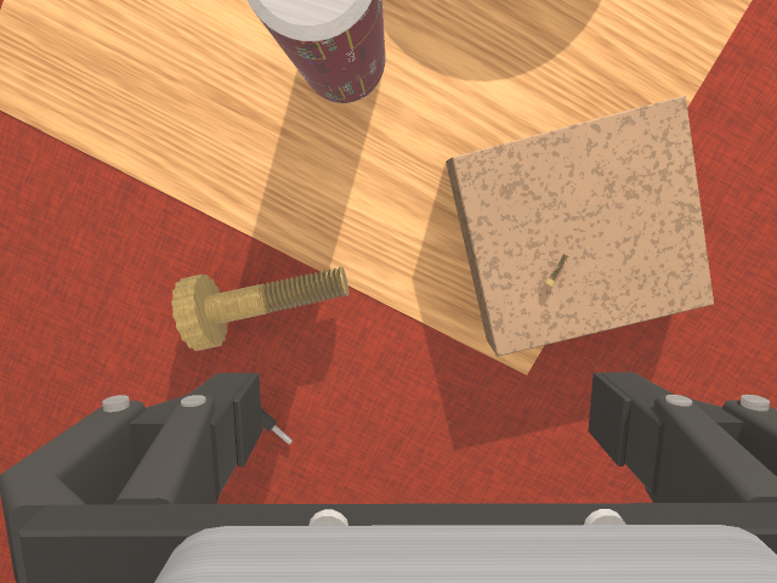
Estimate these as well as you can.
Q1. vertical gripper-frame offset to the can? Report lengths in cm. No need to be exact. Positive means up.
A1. 11

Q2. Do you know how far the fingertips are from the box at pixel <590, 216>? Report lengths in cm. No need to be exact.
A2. 21

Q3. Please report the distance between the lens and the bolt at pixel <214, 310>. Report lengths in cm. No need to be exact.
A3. 31

